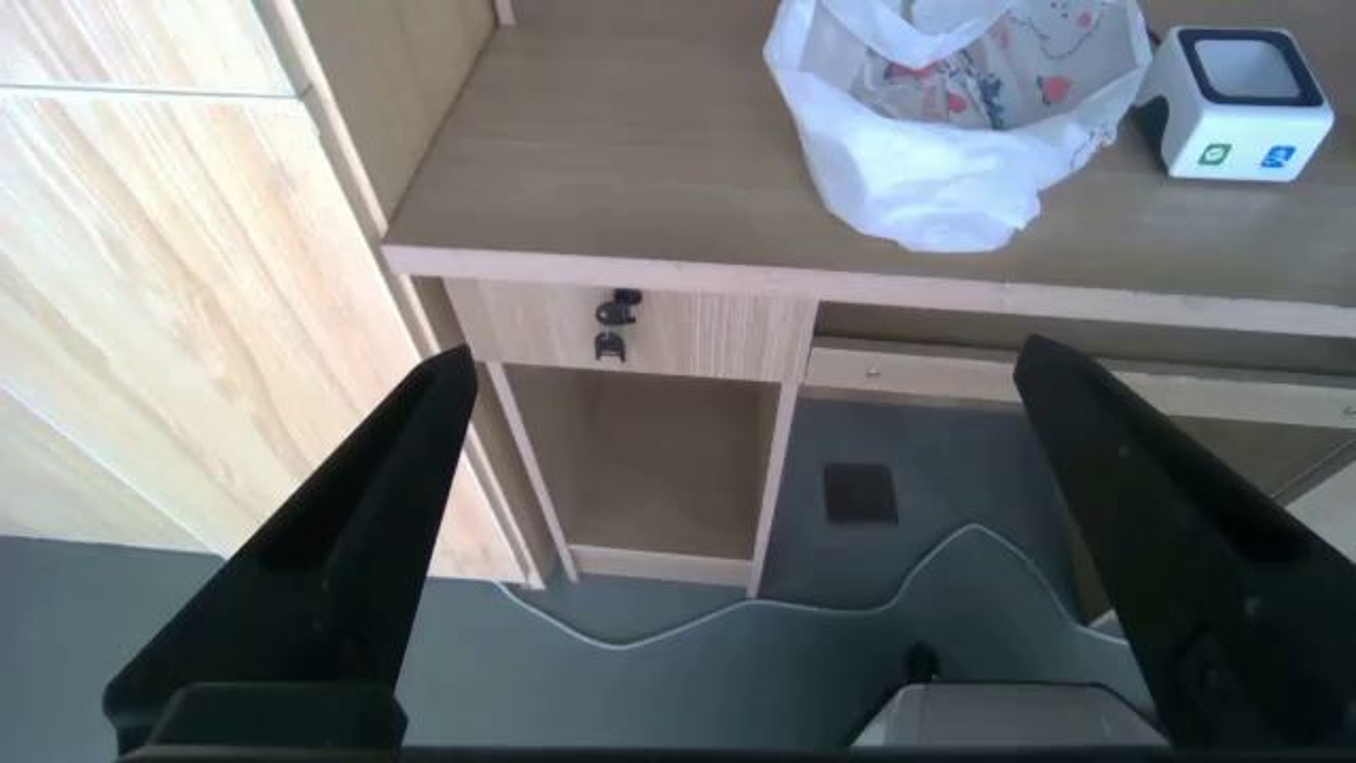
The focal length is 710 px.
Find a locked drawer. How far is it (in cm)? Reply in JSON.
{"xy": [534, 325], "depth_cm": 57.4}
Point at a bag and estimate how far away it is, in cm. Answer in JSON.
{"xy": [958, 96], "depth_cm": 61.6}
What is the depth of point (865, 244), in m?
0.508
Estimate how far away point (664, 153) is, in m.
0.572
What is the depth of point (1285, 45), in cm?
55.4
